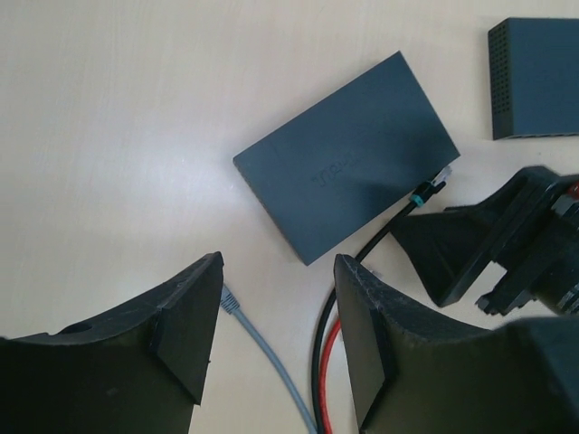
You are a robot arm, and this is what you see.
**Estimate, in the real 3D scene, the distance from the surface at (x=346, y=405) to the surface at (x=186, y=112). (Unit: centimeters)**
28.0 cm

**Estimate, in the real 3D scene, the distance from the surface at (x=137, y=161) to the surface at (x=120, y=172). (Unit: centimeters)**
1.5 cm

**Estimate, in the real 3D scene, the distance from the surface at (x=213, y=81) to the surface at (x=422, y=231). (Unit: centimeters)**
19.8 cm

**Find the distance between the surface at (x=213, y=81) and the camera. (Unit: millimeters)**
281 mm

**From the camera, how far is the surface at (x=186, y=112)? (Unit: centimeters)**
27.8 cm

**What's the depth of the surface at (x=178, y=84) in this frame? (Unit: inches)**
10.9 in

